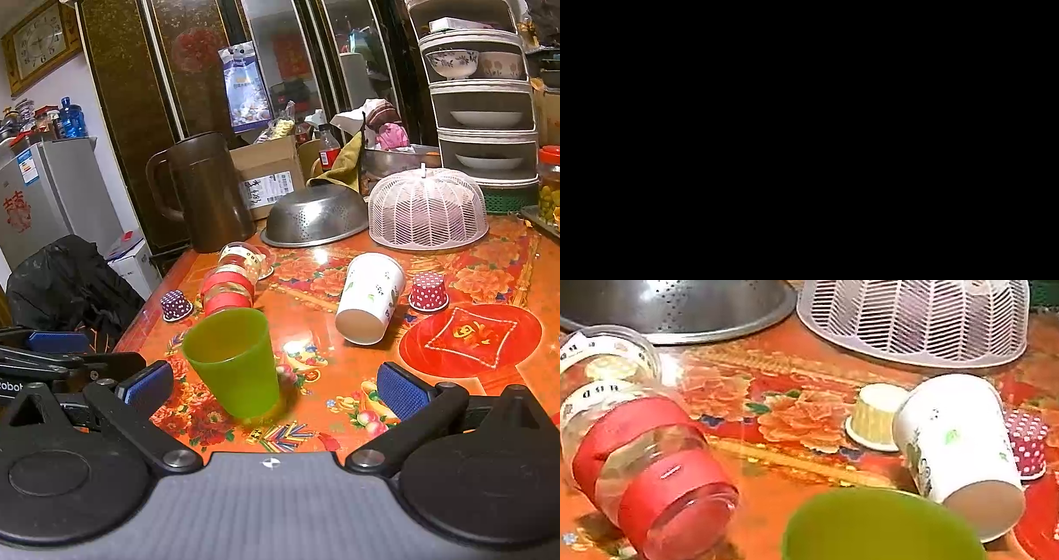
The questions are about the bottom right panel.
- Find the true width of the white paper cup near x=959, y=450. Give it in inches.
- Around 2.3 inches
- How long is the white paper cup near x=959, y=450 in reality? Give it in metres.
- Around 0.099 metres
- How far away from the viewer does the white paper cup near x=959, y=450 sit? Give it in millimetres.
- Around 347 millimetres
